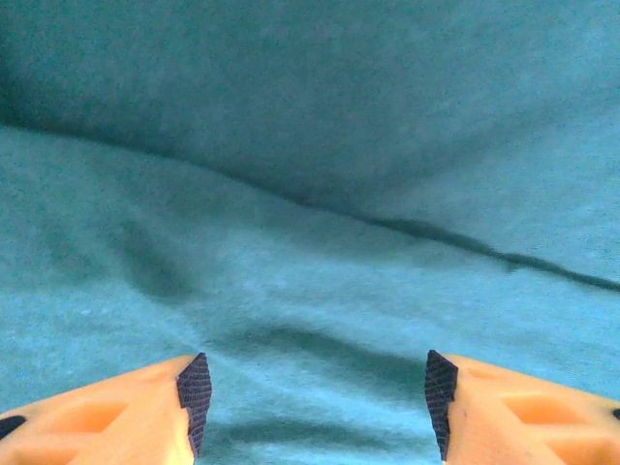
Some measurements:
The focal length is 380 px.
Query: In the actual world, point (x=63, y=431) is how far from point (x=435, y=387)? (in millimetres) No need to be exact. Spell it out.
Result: Seventy-four millimetres
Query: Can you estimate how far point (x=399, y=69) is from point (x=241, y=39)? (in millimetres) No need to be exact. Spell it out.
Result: Forty millimetres
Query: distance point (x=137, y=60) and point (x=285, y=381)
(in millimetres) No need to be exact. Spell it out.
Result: One hundred twelve millimetres
